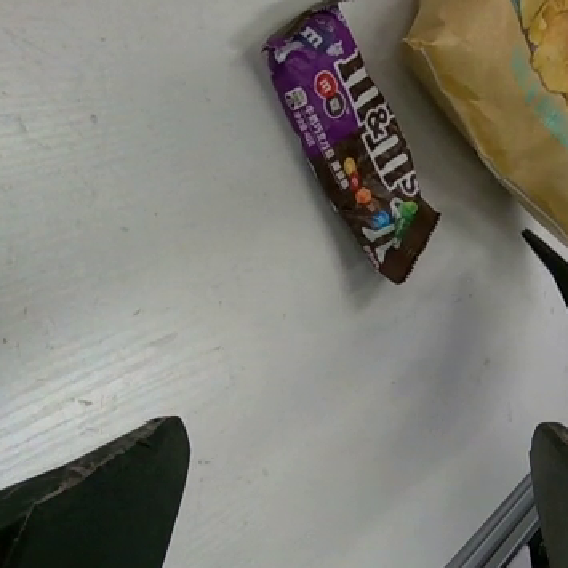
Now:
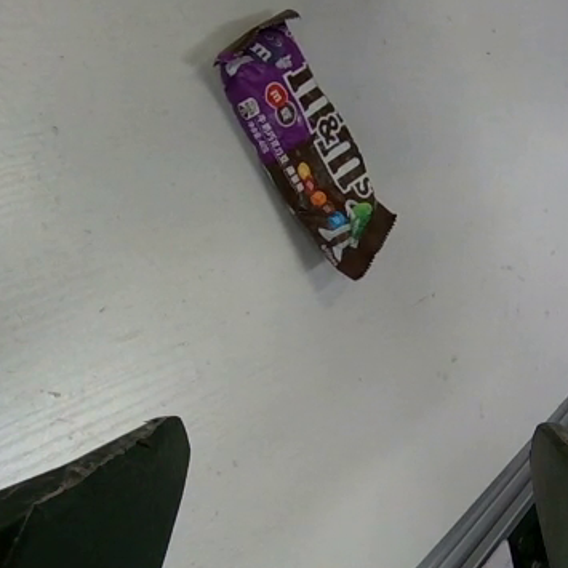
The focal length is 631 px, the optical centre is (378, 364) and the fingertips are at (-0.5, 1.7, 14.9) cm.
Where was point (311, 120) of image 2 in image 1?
[360, 112]
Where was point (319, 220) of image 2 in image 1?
[362, 218]
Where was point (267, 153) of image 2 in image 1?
[312, 146]
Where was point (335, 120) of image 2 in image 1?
[384, 113]
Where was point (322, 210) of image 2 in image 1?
[366, 208]
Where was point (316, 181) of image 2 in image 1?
[361, 177]
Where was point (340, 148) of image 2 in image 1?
[388, 142]
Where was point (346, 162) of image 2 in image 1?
[393, 157]
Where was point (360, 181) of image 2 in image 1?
[407, 178]
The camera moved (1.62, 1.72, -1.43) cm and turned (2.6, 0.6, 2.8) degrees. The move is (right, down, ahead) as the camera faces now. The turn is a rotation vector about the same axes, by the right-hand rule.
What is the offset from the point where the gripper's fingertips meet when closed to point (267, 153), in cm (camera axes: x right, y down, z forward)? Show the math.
Match in image 1: (312, 146)
Lens distortion: small
Without the rotation = (312, 146) rotated by (-2.6, -0.6, -2.8) degrees = (297, 181)
Parallax in x = 297 - 267 = 30 px
Pixels from centre = 297 - 378 = -81 px
Depth = (focal length * move right - pixels from centre * move ahead) / parallax = (631 * 1.62 - (-81) * (-1.43)) / 30 = (1022.22 - 115.83) / 30 = 906.39 / 30 = 30.2 cm
Right of the camera = (x - centre x) * depth / focal length = (267 - 378) * 30.2 / 631 = -5.3 cm
Down from the camera = (y - centre y) * depth / focal length = (153 - 364) * 30.2 / 631 = -10.1 cm
Offset = (right, down, depth) - fingertips = (-5.3, -10.1, 30.2) - (-0.5, 1.7, 14.9) = (-4.8, -11.8, 15.3) cm
Would closing now pinch that exact spot? no
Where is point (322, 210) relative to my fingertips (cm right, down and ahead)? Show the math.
Match in image 1: (366, 208)
Lens distortion: small
Without the rotation = (366, 208) rotated by (-2.6, -0.6, -2.8) degrees = (353, 239)
Parallax in x = 353 - 322 = 31 px
Pixels from centre = 353 - 378 = -25 px
Depth = (focal length * move right - pixels from centre * move ahead) / parallax = (631 * 1.62 - (-25) * (-1.43)) / 31 = (1022.22 - 35.75) / 31 = 986.47 / 31 = 31.8 cm
Right of the camera = (x - centre x) * depth / focal length = (322 - 378) * 31.8 / 631 = -2.8 cm
Down from the camera = (y - centre y) * depth / focal length = (210 - 364) * 31.8 / 631 = -7.8 cm
Offset = (right, down, depth) - fingertips = (-2.8, -7.8, 31.8) - (-0.5, 1.7, 14.9) = (-2.3, -9.5, 16.9) cm
Would closing now pinch that exact spot? no
